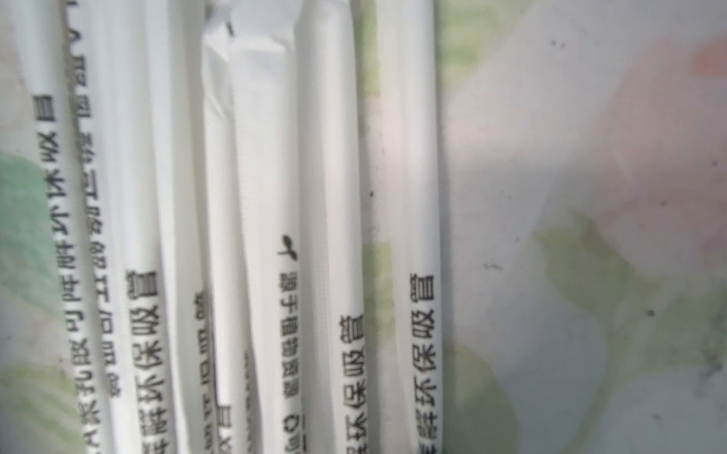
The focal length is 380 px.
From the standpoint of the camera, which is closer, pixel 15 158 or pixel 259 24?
pixel 259 24

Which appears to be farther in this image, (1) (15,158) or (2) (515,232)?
(1) (15,158)

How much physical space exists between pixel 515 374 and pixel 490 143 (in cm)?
5.0

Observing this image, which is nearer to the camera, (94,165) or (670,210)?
(670,210)

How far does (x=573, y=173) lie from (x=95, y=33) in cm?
10.5

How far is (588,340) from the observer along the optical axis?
0.08 m

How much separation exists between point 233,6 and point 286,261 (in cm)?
4.8

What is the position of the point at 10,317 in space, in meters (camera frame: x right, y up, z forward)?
(-0.092, -0.023, 0.114)

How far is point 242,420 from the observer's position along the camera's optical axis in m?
0.09

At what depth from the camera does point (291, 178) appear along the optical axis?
0.08m

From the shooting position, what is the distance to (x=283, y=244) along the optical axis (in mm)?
84

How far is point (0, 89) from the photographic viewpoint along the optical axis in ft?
0.35

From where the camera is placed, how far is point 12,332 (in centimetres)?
11.4

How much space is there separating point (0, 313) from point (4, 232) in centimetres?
2.1

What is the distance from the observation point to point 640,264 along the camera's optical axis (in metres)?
0.07

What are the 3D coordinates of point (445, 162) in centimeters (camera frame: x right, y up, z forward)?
(1.8, 1.3, 8.2)

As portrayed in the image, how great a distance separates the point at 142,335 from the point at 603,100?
0.11 metres

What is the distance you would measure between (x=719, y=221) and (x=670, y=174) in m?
0.01

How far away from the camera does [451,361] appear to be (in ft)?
0.28

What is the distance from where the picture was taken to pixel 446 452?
88 mm

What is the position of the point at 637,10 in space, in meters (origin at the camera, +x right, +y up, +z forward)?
(0.056, 0.041, 0.072)
